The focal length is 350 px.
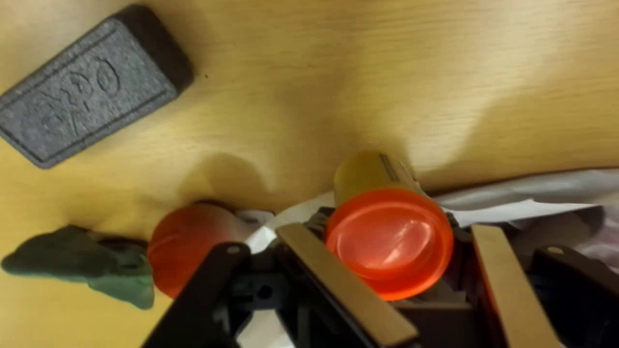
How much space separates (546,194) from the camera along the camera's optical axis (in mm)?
248

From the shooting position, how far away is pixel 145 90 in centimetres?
20.1

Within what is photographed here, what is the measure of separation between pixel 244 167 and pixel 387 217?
0.162 metres

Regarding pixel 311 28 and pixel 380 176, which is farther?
pixel 311 28

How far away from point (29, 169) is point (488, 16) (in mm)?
346

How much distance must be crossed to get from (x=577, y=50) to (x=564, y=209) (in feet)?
0.344

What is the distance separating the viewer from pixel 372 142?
0.812ft

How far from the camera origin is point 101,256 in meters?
0.294

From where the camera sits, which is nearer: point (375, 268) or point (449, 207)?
point (375, 268)

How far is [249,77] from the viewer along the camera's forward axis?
0.732 ft

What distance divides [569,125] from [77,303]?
20.25 inches

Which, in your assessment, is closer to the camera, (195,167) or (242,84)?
(242,84)

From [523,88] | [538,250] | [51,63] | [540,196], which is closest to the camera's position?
[538,250]

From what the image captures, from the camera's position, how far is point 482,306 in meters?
0.092

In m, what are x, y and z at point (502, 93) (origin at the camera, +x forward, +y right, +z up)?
(0.218, 0.118, 0.051)

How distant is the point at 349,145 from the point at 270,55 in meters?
0.082

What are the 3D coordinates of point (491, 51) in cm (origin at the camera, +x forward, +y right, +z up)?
(20.2, 10.3, 7.1)

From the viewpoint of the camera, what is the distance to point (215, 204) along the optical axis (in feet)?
0.974

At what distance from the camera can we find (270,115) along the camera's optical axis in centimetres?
24.0

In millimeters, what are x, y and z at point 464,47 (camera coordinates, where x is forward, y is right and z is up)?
(202, 87, 74)

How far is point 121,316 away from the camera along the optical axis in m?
0.432

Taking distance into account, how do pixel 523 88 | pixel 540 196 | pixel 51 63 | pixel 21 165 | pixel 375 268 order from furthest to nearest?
pixel 21 165 → pixel 540 196 → pixel 523 88 → pixel 51 63 → pixel 375 268

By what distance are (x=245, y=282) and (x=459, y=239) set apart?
0.080m
